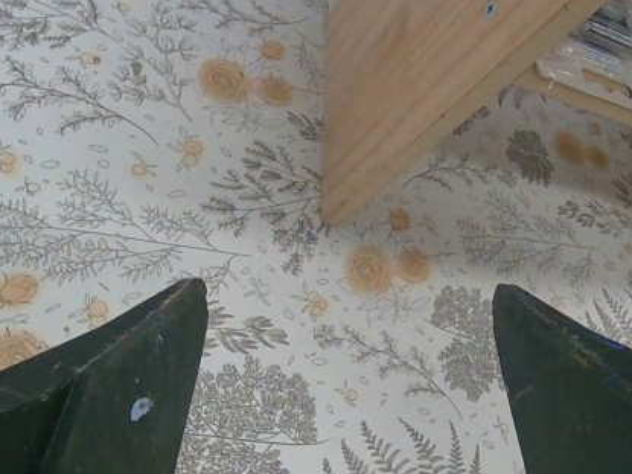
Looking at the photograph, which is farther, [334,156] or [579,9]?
[334,156]

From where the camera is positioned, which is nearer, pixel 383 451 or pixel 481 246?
pixel 383 451

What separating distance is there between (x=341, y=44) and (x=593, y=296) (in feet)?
1.056

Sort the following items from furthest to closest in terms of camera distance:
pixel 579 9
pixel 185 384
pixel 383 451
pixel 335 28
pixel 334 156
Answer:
pixel 335 28 > pixel 334 156 > pixel 383 451 > pixel 579 9 > pixel 185 384

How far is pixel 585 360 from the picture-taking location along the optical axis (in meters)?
0.091

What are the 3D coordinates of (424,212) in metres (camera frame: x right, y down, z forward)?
(0.091, -0.020, 0.494)

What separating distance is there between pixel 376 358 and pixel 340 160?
0.478 feet

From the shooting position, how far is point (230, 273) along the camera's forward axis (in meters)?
0.410

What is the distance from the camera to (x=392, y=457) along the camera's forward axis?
40.9cm

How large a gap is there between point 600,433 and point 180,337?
85mm

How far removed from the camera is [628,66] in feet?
0.991

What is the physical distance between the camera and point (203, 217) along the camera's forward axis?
1.365ft

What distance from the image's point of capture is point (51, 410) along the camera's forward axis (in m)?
0.078

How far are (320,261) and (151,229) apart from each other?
121 millimetres

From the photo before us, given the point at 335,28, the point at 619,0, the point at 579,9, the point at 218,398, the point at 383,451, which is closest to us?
the point at 579,9

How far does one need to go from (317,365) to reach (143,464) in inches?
12.04

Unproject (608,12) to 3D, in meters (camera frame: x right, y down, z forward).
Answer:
(0.149, -0.114, 0.291)

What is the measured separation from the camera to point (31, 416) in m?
0.074

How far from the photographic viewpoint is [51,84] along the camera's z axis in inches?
15.99

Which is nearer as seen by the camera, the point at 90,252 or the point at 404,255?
the point at 90,252

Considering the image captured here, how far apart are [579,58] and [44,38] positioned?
345 millimetres

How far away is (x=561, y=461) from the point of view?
10.0 centimetres

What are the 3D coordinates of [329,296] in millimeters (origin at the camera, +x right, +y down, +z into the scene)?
(10, 43, 433)
